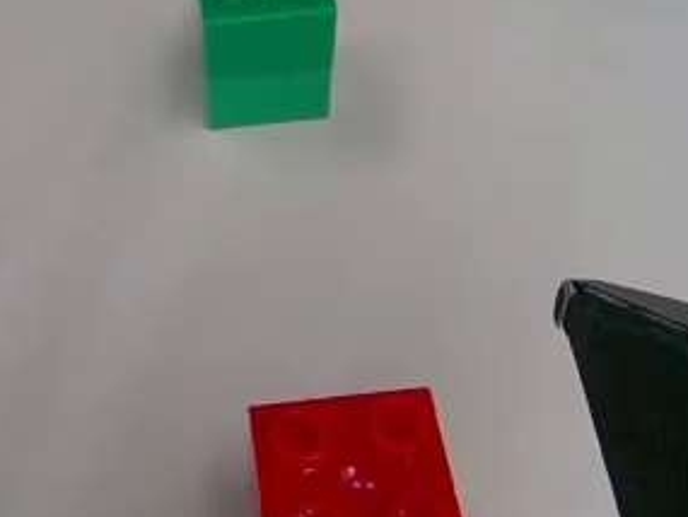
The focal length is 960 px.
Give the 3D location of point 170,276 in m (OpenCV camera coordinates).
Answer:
(-0.039, 0.004, 0.209)

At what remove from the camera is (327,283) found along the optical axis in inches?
8.33

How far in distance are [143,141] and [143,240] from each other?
30mm

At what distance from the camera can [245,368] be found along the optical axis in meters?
0.20

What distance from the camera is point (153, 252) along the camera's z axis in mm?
213

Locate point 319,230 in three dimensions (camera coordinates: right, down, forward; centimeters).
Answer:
(-0.6, -0.6, 22.0)

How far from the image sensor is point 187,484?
7.15 inches

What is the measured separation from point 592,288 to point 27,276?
0.461 ft

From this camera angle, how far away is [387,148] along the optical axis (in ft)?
0.77

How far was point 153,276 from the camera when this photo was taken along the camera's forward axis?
0.21 metres

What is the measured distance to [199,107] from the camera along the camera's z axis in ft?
0.78

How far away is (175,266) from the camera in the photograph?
0.693 feet

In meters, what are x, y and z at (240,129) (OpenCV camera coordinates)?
(-0.026, -0.032, 0.235)

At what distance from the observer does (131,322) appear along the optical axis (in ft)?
0.66
